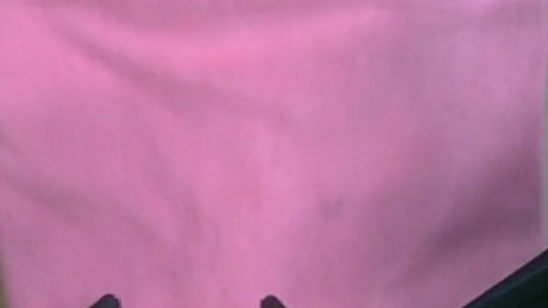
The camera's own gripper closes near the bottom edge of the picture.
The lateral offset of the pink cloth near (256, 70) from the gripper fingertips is 2.3 cm right.
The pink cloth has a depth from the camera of 24.2 cm.
